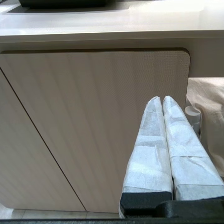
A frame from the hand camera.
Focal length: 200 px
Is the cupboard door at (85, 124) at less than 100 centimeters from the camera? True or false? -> true
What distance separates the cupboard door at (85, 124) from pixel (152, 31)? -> roughly 31 centimeters
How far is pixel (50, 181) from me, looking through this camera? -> roughly 84 centimeters
